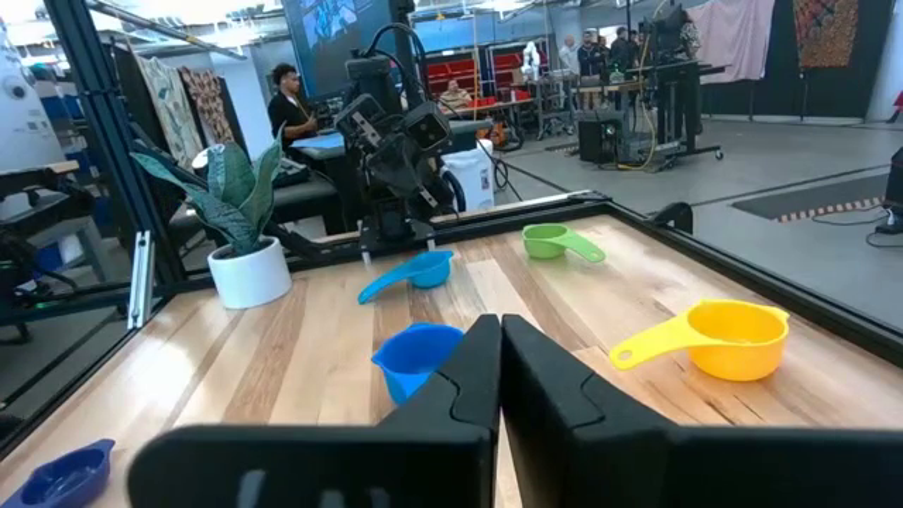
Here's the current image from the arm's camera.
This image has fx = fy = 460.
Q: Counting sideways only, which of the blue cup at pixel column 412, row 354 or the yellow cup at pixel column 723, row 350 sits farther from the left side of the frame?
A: The yellow cup.
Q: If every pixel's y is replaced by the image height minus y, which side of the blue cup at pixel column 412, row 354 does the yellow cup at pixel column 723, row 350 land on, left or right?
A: Right.
